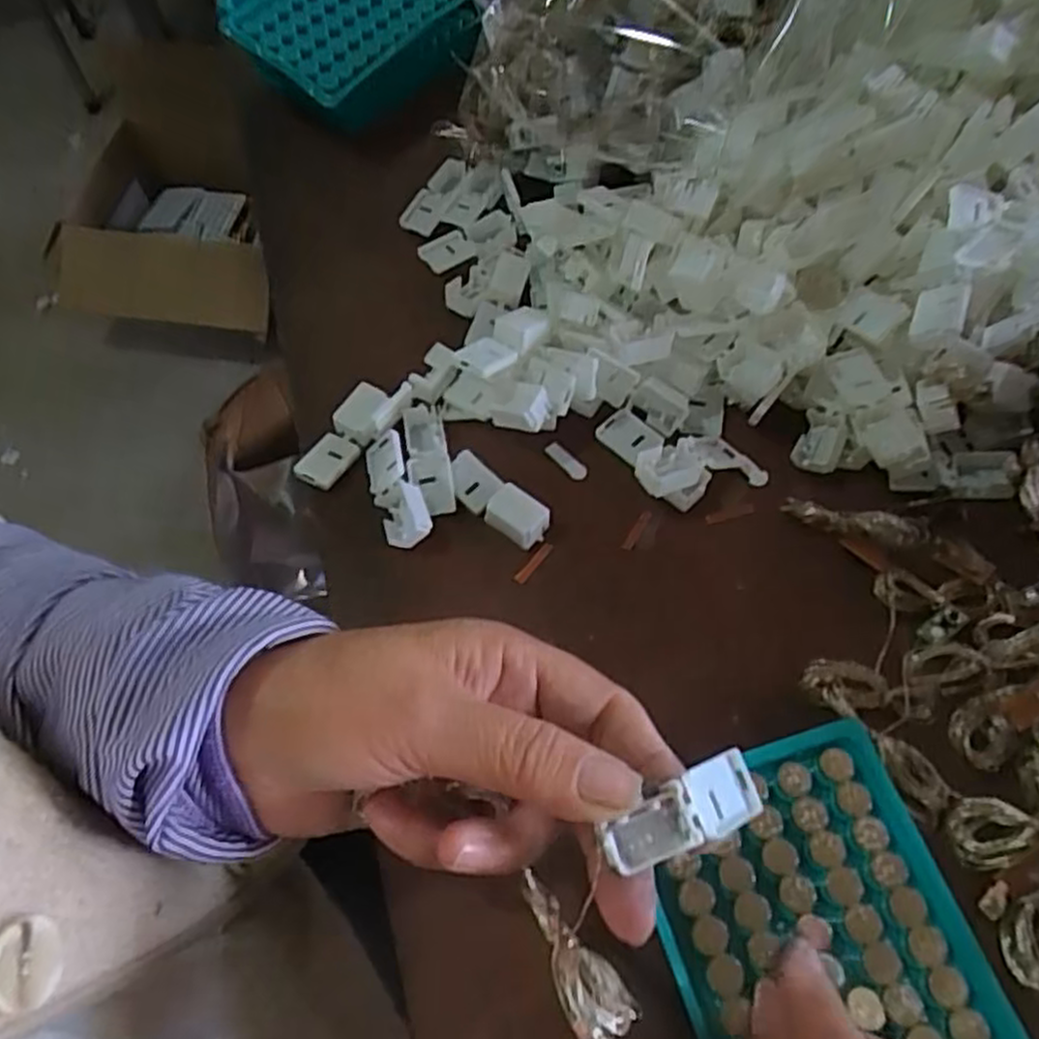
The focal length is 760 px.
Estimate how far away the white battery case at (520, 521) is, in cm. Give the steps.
Endpoints: (490, 498), (543, 538)
Physical span ~ 3.0 cm
Span in pixels = sqrt((543 - 490)**2 + (538 - 498)**2) = 66 px
Distance from the camera = focal length * physical span / span in pixels = 760 * 3.0 / 66 = 34.5 cm
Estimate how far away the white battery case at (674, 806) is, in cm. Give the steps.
Endpoints: (603, 857), (754, 781)
Physical span ~ 4.8 cm
Span in pixels = sqrt((754 - 603)**2 + (857 - 781)**2) = 169 px
Distance from the camera = focal length * physical span / span in pixels = 760 * 4.8 / 169 = 21.6 cm
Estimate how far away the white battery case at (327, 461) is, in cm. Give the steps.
Endpoints: (348, 437), (306, 483)
Physical span ~ 2.9 cm
Span in pixels = sqrt((348 - 306)**2 + (483 - 437)**2) = 62 px
Distance from the camera = focal length * physical span / span in pixels = 760 * 2.9 / 62 = 35.5 cm
